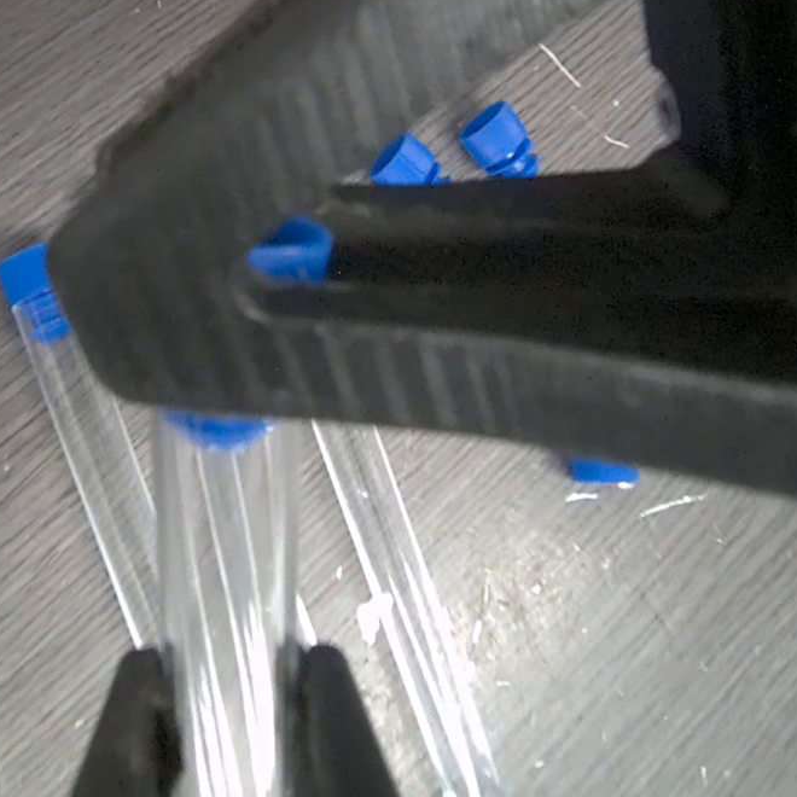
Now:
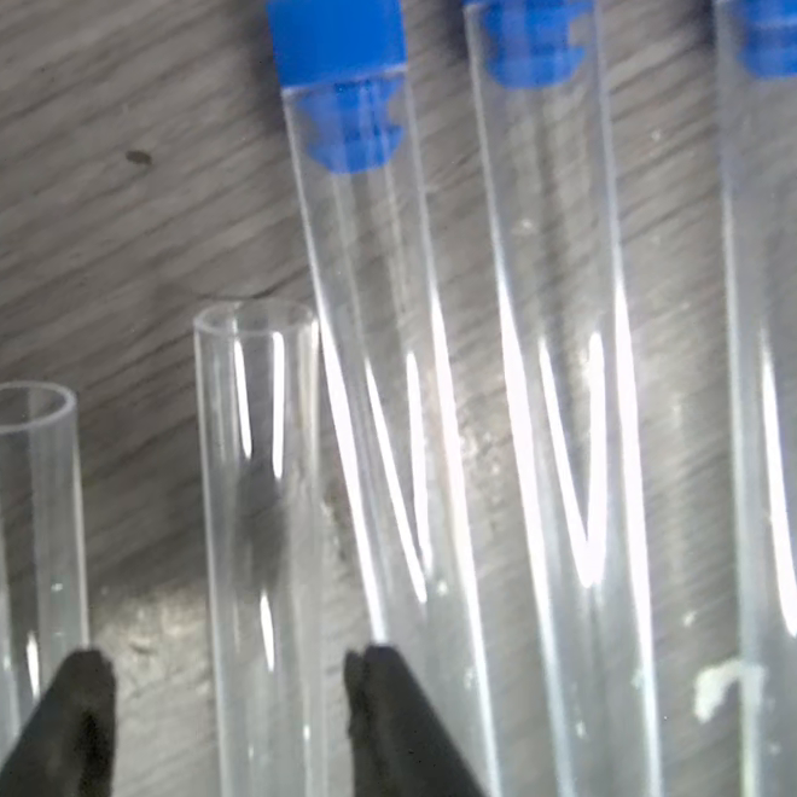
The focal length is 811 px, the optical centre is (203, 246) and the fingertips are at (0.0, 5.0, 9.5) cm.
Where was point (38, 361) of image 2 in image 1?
out of view
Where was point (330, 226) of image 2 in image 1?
[53, 381]
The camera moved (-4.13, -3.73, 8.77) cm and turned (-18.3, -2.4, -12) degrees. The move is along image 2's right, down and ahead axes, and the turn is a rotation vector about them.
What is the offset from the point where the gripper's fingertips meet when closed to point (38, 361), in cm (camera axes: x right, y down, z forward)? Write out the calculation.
In image 1: out of view, so can't triangulate
Depth by eye ≈ 10.4 cm
Right of the camera = (x - centre x) · depth / focal length = (38 - 203) · 10.4 / 811 = -2.1 cm
Down from the camera = (y - centre y) · depth / focal length = (361 - 246) · 10.4 / 811 = 1.5 cm
Offset = (right, down, depth) - fingertips = (-2.1, 1.5, 10.4) - (0.0, 5.0, 9.5) = (-2.1, -3.5, 0.9) cm
Between the fingers? no
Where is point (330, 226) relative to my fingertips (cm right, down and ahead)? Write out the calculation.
In image 1: (53, 381)
Lens distortion: small
Corrected for the turn = (53, 381) rotated by (18.3, 2.4, 12) degrees = (90, 91)
Parallax in x = 90 - 330 = -240 px
Pixels from centre = 90 - 203 = -113 px
Depth = (focal length · move right - pixels from centre · move ahead) / parallax = (811 · (-4.13) - (-113) · 8.77) / (-240) = (-3349.43 - (-991.01)) / (-240) = -2358.42 / (-240) = 9.8 cm
Right of the camera = (x - centre x) · depth / focal length = (330 - 203) · 9.8 / 811 = 1.5 cm
Down from the camera = (y - centre y) · depth / focal length = (226 - 246) · 9.8 / 811 = -0.2 cm
Offset = (right, down, depth) - fingertips = (1.5, -0.2, 9.8) - (0.0, 5.0, 9.5) = (1.5, -5.2, 0.3) cm
Between the fingers? no
